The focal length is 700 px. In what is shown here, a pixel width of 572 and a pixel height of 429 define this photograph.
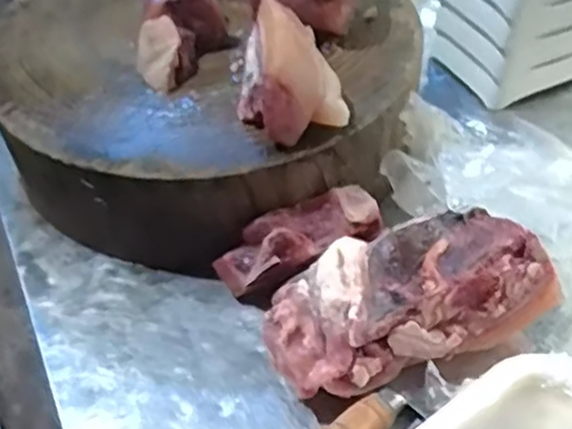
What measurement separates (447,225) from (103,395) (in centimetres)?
29.5

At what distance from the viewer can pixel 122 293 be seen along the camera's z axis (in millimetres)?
606

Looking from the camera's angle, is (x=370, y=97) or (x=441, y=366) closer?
(x=441, y=366)

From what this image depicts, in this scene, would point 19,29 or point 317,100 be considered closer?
point 317,100

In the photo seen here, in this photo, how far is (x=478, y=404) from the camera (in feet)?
1.28

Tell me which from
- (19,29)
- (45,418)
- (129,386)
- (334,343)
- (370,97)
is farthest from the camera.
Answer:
(45,418)

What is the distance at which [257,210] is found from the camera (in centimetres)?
57.2

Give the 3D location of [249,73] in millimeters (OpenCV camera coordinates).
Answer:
(-29, -115, 582)

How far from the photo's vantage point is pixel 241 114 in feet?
1.90

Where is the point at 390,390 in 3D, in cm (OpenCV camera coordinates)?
(7.6, 12.8, 49.4)

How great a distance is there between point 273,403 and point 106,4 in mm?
427

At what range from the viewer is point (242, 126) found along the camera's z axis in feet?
1.91

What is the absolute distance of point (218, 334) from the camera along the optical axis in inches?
22.42

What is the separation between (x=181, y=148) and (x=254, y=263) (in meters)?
0.11

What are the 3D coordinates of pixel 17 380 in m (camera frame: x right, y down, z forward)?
(-0.540, 0.335, 1.409)

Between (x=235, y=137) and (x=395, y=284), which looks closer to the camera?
(x=395, y=284)

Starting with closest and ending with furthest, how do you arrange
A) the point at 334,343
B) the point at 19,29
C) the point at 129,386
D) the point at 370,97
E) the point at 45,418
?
the point at 334,343 → the point at 129,386 → the point at 370,97 → the point at 19,29 → the point at 45,418

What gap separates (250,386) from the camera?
0.53 m

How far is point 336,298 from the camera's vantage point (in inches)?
19.34

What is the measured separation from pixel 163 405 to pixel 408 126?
32.2 centimetres

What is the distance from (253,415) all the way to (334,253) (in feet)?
0.45

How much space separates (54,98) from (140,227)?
0.14m

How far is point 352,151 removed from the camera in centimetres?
57.9
